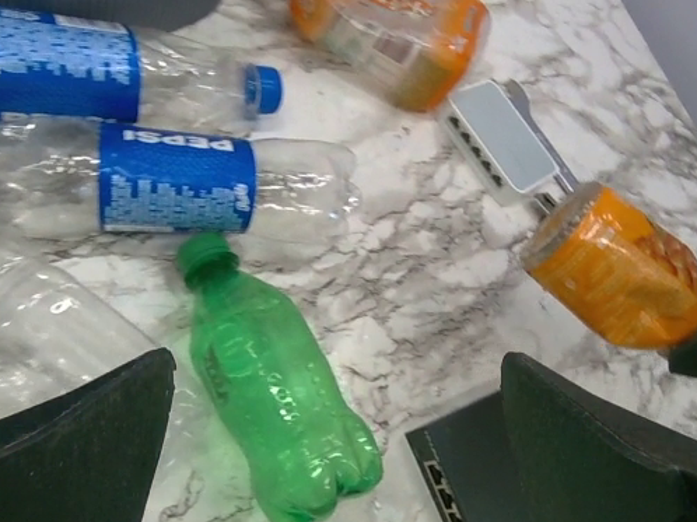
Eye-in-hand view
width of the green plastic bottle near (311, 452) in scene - 6 centimetres.
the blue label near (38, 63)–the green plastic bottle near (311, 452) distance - 23 centimetres.
